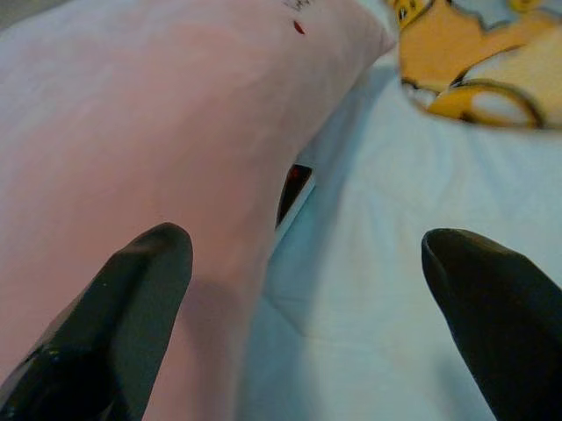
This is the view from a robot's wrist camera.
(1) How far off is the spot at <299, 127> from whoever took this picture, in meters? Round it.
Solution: 0.21 m
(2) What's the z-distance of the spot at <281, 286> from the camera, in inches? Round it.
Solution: 9 in
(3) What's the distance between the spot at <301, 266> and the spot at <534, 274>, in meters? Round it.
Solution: 0.17 m
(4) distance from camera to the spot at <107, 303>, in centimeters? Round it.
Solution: 6 cm
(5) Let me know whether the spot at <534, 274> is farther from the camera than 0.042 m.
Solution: yes
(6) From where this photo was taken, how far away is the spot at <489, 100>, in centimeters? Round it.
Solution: 27 cm
